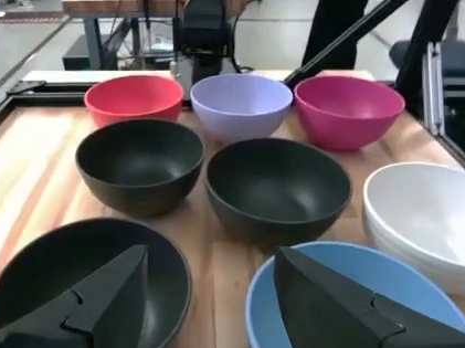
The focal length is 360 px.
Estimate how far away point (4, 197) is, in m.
0.47
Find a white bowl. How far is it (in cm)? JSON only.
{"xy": [445, 219], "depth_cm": 38.0}
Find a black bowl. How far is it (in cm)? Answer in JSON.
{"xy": [141, 155], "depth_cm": 48.3}
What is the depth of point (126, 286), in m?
0.08
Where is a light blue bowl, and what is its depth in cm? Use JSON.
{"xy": [377, 271], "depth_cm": 29.2}
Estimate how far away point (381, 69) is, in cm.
274.1
